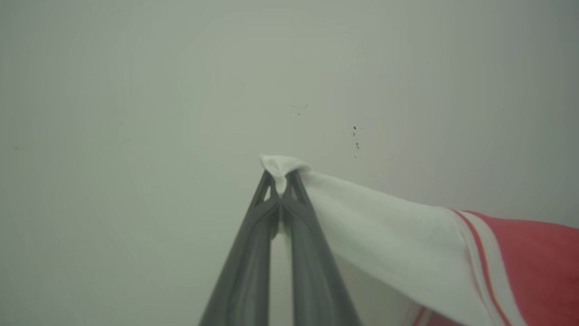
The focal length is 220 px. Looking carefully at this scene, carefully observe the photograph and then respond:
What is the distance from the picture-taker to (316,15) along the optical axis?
42.7 cm

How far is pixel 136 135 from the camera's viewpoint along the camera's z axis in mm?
348

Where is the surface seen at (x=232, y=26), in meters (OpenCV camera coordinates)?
(-0.105, -0.245, 0.411)

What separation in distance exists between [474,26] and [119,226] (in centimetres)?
74.0

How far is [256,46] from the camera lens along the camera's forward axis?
1.349ft

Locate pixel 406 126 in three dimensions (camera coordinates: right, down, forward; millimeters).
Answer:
(210, -53, 392)

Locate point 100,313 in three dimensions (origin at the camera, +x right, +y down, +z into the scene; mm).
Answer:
(-272, 228, 301)

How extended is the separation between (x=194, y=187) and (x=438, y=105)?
0.451m

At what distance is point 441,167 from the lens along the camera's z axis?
34.6cm

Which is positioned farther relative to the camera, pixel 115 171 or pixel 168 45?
pixel 168 45

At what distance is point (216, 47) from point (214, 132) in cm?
17.3

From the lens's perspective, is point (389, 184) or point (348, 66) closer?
point (389, 184)

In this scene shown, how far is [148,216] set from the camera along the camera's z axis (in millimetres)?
321

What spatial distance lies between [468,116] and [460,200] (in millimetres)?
173

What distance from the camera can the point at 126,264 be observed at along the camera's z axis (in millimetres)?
310

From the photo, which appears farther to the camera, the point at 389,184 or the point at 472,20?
the point at 472,20

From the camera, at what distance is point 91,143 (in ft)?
1.139

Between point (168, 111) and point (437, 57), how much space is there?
515 millimetres

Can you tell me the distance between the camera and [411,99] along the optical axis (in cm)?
41.1

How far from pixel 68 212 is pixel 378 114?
0.531 meters

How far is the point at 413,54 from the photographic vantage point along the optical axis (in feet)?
1.405
